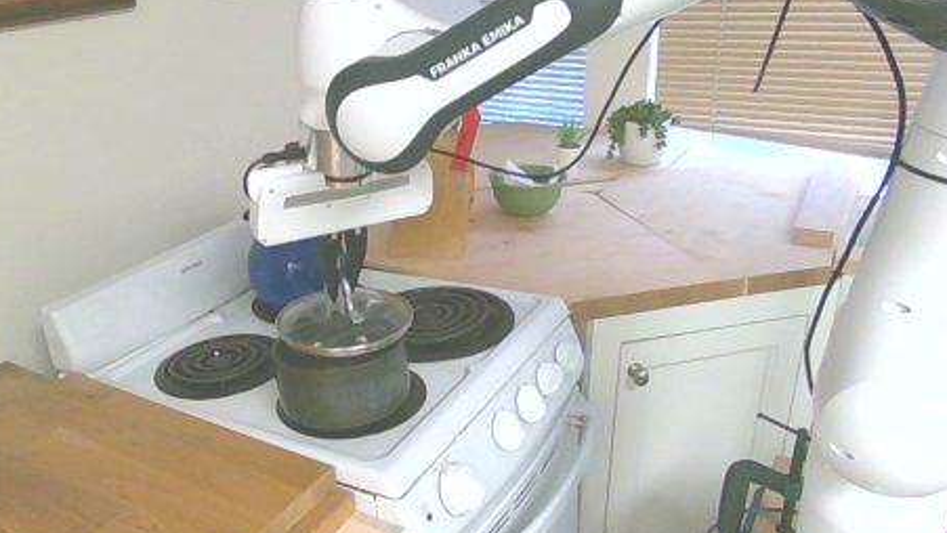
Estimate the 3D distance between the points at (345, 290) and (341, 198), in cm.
12.6
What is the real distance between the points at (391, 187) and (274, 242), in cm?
13.8
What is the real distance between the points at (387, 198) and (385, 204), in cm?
0.7
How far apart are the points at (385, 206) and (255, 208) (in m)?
0.142
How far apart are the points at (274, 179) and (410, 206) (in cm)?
15.9
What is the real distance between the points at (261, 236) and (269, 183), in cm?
5.7
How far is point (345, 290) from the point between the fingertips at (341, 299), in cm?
1.5
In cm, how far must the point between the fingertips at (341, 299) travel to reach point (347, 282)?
3.2
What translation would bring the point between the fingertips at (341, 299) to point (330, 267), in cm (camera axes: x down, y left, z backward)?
-3.5, 1.1, 4.4
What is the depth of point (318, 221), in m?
0.869
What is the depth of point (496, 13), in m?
0.613
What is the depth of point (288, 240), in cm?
86.9
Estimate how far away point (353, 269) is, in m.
0.929
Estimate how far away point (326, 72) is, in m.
0.766
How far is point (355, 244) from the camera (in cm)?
91.2
